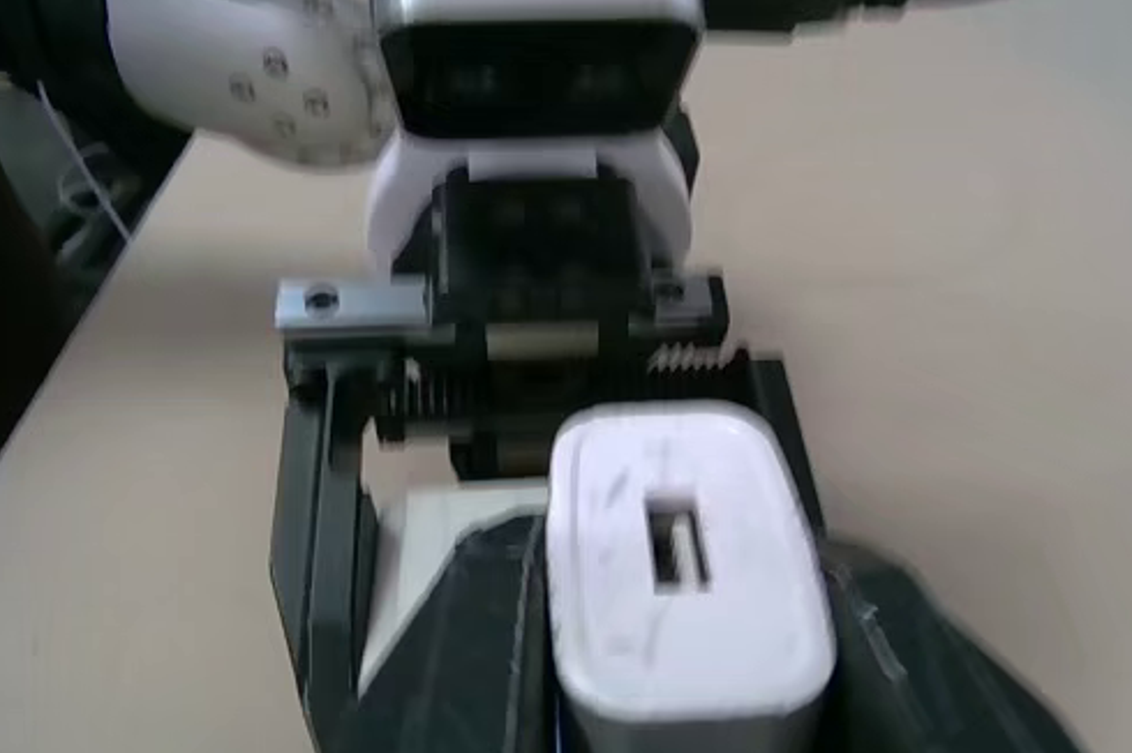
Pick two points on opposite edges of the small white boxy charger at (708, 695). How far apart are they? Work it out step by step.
True span ≈ 1.9 cm
Endpoints: (566, 701), (820, 691)
Span in pixels = √((820 - 566)² + (701 - 691)²) = 254 px
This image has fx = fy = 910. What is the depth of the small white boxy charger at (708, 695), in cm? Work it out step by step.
Depth = focal length · true span / span in pixels = 910 · 1.9 / 254 = 6.8 cm
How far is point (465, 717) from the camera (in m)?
0.063
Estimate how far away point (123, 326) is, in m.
0.274
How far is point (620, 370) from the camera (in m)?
0.168
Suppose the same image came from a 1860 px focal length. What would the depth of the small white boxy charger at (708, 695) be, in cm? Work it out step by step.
Depth = focal length · true span / span in pixels = 1860 · 1.9 / 254 = 13.9 cm
